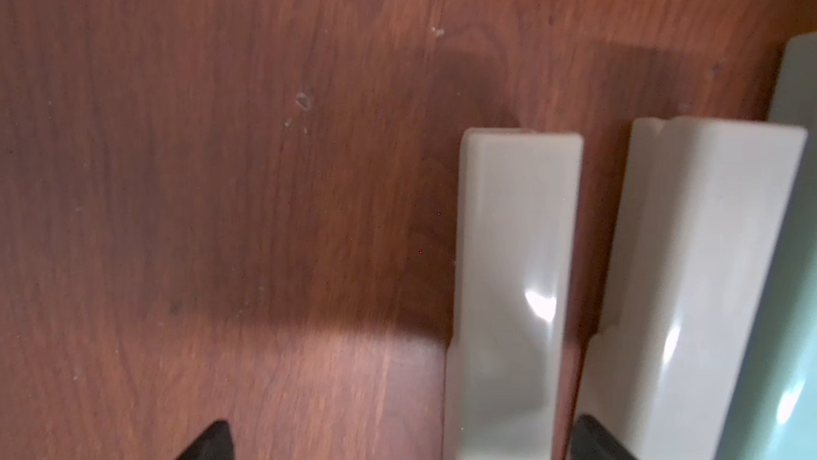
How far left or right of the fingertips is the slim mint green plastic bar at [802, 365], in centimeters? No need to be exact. Right by 11 centimeters
